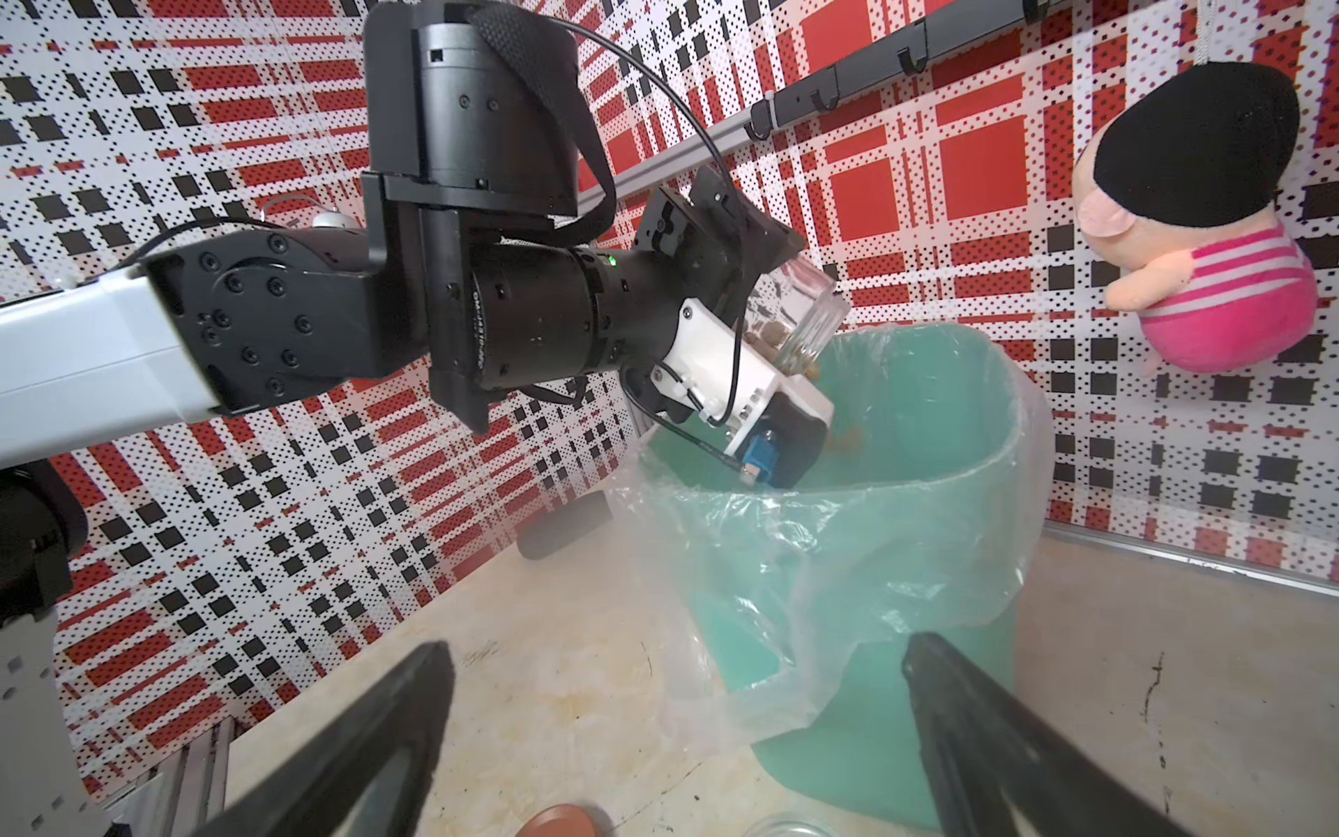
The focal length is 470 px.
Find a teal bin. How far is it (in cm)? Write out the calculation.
Pixel: (806, 577)
Edges: (615, 512), (1017, 591)
Apparent size = √((1017 − 615)² + (591 − 512)²) = 410 px
True size ≈ 18.8 cm
Distance from the camera = focal length × true size ÷ apparent size = 470 × 18.8 ÷ 410 = 21.6 cm
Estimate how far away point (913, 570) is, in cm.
19.5
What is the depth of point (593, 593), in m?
0.614
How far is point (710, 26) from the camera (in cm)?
54.6
